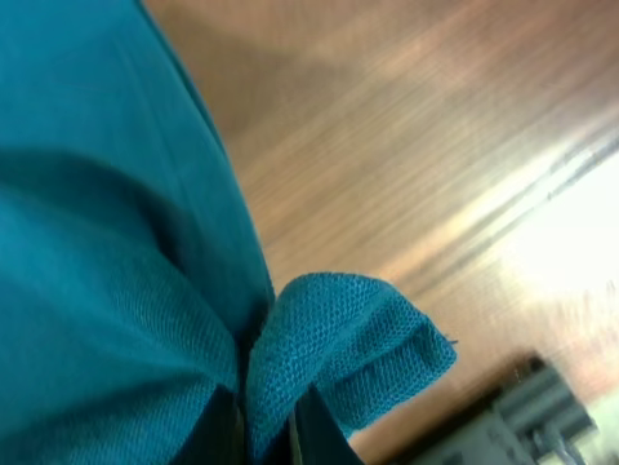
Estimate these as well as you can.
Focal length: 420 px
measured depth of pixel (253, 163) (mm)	283
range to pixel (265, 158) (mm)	283
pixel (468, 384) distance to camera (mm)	318
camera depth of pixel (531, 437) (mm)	306
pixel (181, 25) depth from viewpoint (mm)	267
